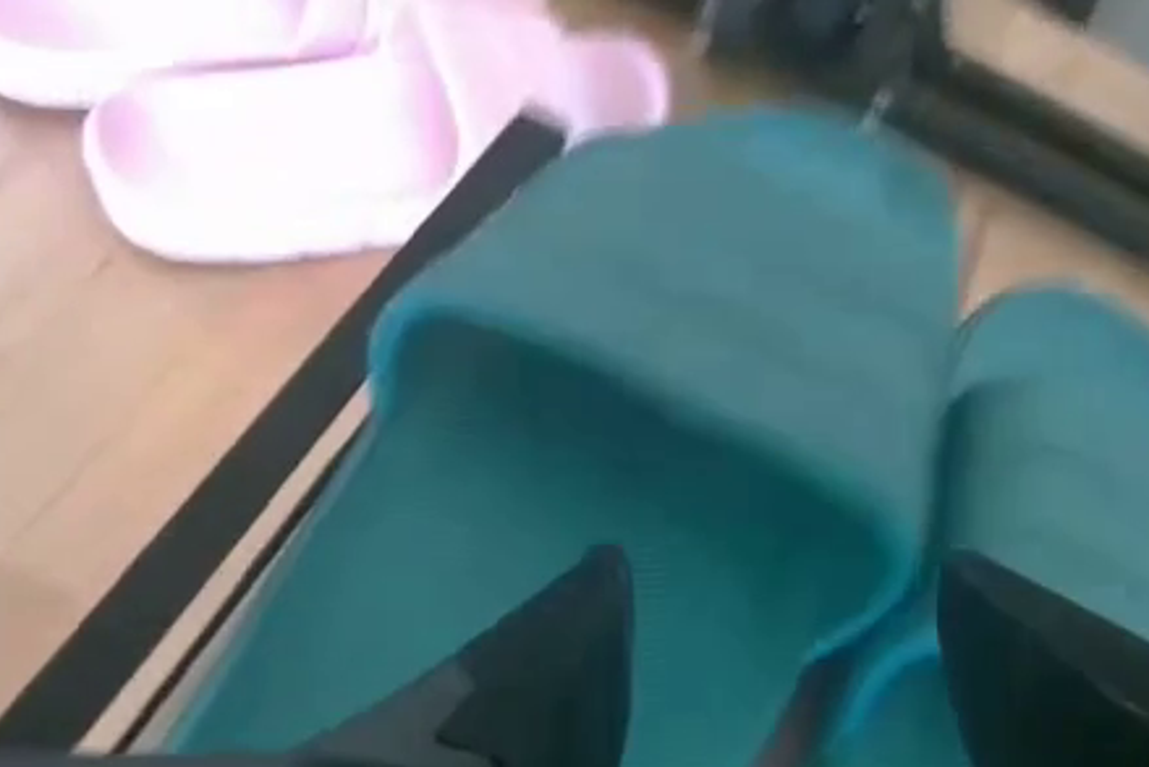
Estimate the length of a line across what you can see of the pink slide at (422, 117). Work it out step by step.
Real size ≈ 26.1 cm
Opposite edges: (106, 208), (652, 51)
Apparent size = √((652 − 106)² + (208 − 51)²) = 568 px
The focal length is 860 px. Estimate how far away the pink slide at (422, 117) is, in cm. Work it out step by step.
Depth = focal length × real size / apparent size = 860 × 26.1 / 568 = 39.5 cm
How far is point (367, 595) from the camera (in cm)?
14.9
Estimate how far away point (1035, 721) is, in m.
0.084
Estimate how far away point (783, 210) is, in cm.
17.4
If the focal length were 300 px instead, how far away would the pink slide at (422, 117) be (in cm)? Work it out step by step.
Depth = focal length × real size / apparent size = 300 × 26.1 / 568 = 13.8 cm
